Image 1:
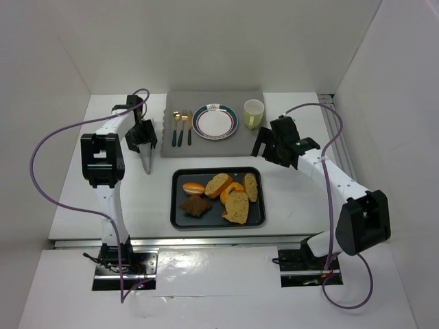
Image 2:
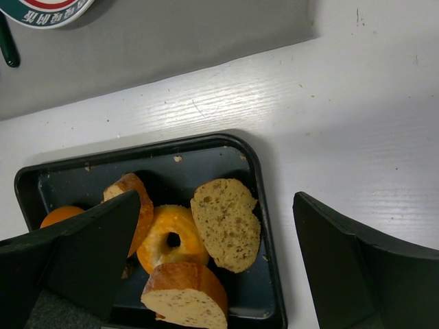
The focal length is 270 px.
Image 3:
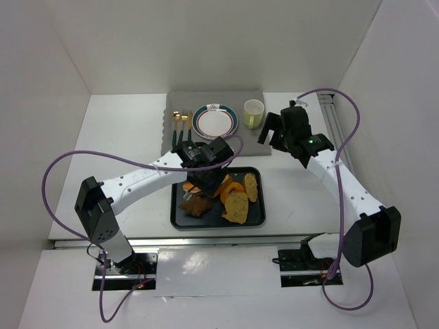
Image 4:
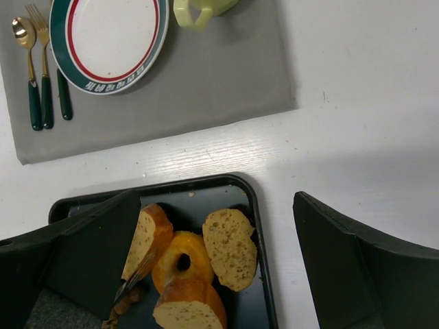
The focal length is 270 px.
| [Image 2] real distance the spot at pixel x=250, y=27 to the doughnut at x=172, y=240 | 231 mm. |
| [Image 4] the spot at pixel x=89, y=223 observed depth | 96 mm. |
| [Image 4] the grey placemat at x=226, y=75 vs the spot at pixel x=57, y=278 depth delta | 255 mm. |
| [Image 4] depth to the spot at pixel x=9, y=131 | 474 mm. |
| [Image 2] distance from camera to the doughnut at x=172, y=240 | 303 mm. |
